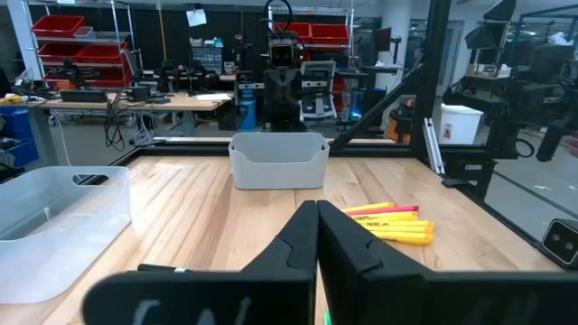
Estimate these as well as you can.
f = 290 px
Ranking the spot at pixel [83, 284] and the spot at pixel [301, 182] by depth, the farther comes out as the spot at pixel [301, 182].
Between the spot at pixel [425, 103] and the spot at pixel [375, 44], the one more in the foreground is the spot at pixel [425, 103].
